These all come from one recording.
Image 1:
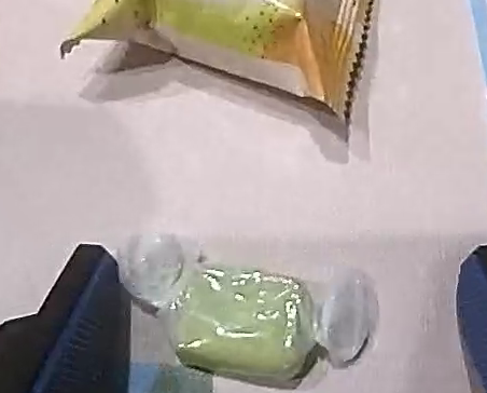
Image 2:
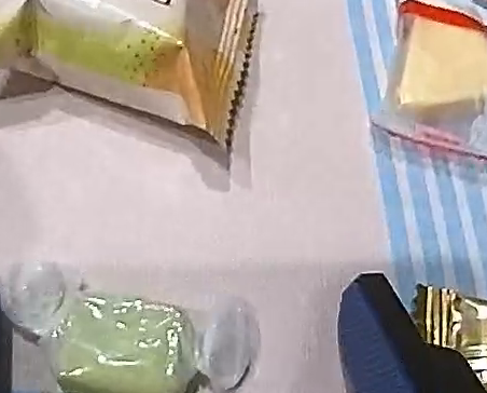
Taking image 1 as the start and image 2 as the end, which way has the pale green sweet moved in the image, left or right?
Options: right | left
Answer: left
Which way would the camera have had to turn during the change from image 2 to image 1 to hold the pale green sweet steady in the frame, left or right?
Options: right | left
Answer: right
